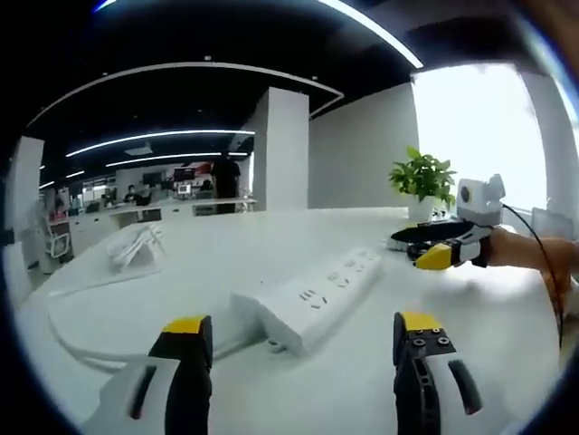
**Along the viewing direction, how far away is the white power strip located at column 313, row 299? Give it in feet.**
0.5 ft

**Does pixel column 343, row 140 or the desk located at column 271, row 244 sit farther from the camera?**
pixel column 343, row 140

**i need the depth for pixel column 149, row 195
Give it in feet.**
7.3 ft

**Along the viewing direction, how far away is pixel column 258, row 132? Give it in feet.**
9.3 ft

